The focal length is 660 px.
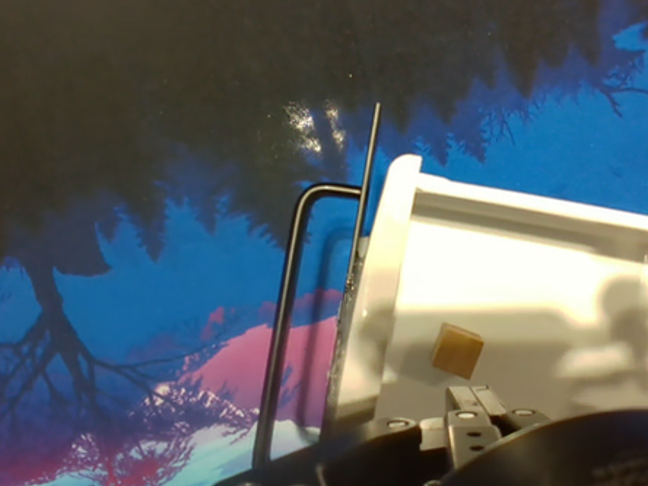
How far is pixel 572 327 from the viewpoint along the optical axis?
32.4 centimetres

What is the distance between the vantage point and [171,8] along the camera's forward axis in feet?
1.380

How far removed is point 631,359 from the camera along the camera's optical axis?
0.326m

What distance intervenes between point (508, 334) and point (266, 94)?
0.705 ft

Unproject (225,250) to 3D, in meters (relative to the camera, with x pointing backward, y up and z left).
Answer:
(-0.429, -0.005, 0.063)

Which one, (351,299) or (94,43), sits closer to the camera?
(351,299)

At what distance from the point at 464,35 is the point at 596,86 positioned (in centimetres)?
9.1

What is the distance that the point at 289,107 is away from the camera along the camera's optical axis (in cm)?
42.4

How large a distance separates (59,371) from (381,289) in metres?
0.275

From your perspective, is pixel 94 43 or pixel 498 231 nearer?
pixel 498 231

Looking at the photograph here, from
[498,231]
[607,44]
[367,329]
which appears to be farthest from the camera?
[607,44]

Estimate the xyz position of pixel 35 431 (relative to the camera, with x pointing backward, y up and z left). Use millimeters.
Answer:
(-437, -121, 185)

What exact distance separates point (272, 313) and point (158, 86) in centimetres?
16.0

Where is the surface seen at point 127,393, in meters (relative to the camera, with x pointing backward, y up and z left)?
(-0.435, -0.097, 0.126)

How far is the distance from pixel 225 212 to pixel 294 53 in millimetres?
110

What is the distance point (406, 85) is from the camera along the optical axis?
42.2 cm

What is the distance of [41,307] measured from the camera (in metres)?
0.433

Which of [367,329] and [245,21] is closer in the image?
[367,329]

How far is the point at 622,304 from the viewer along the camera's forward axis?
325mm

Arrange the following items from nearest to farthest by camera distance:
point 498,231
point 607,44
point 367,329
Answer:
point 367,329, point 498,231, point 607,44

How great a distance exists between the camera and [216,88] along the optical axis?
1.389 feet

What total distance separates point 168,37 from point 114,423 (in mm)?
249

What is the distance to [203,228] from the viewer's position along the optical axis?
42.8cm
